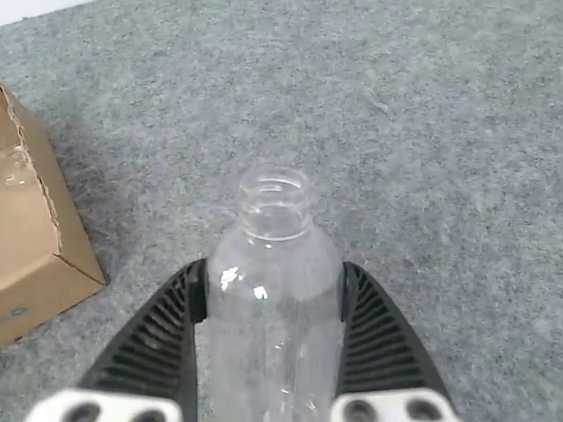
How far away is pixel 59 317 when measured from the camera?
247 mm

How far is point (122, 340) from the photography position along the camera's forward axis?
9.3cm

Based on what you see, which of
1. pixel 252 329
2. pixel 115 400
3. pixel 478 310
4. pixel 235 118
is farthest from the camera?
pixel 235 118

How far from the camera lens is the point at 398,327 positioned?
0.101 metres

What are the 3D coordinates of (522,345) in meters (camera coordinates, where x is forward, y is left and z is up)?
(0.217, -0.126, -0.073)

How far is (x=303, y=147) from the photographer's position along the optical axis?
293 millimetres

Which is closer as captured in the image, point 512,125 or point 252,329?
point 252,329

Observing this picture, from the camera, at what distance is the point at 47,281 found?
0.216 meters

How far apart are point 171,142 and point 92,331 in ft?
0.474

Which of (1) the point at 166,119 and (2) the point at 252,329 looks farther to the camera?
(1) the point at 166,119

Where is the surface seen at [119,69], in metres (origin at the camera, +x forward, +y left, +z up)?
(0.352, 0.151, 0.127)

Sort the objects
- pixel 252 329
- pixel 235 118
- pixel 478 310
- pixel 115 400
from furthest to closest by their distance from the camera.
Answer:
pixel 235 118 > pixel 478 310 > pixel 252 329 > pixel 115 400

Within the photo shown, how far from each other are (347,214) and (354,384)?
0.603ft

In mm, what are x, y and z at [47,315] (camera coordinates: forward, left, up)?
(240, 146, -62)

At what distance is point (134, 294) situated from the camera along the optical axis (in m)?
0.250

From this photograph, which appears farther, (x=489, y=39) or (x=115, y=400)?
(x=489, y=39)

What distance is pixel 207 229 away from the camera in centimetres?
26.7

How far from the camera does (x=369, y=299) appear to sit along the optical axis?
4.48 inches

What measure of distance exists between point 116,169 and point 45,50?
0.571ft

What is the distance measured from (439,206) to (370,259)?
0.196 ft

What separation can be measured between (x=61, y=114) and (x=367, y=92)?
25.3 centimetres

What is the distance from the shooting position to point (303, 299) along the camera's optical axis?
0.416ft

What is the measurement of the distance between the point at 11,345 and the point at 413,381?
0.255m
